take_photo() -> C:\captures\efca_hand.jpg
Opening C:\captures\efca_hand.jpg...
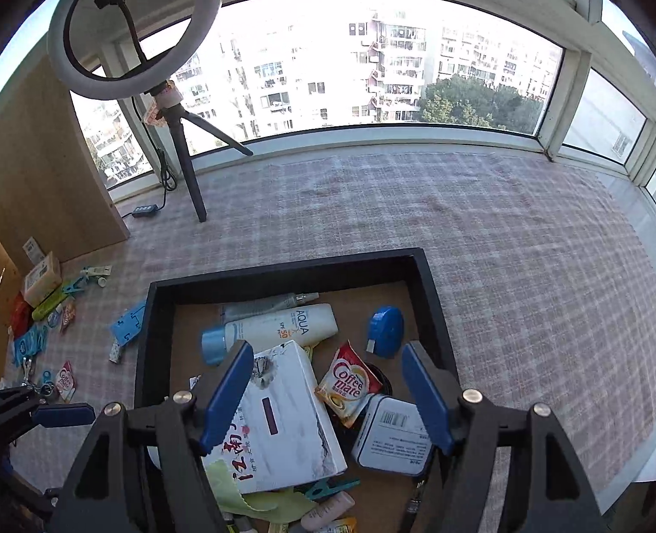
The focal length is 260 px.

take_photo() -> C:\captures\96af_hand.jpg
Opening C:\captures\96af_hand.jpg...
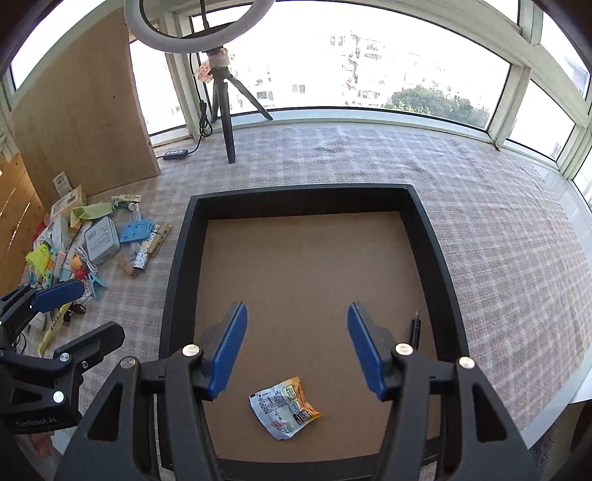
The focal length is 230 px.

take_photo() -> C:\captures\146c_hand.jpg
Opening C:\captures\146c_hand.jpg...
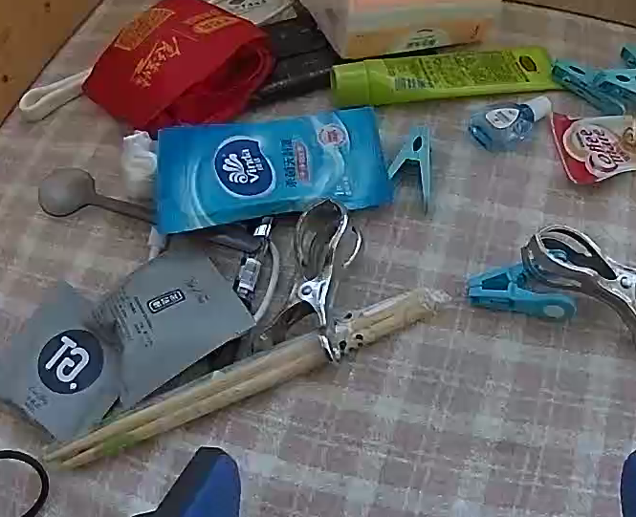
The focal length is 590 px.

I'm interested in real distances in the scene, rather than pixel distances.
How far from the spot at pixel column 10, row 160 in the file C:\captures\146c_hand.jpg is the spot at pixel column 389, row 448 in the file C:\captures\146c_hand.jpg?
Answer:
306 mm
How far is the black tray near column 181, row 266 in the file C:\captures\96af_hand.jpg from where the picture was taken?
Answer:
236 mm
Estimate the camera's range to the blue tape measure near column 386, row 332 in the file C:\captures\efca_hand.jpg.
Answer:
240 mm
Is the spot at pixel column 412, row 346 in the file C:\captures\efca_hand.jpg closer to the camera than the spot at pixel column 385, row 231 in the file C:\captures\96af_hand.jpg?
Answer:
yes
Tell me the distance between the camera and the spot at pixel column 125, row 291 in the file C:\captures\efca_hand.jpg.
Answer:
318 mm
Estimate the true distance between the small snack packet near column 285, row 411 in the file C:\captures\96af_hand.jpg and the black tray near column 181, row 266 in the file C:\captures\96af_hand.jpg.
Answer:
191 mm
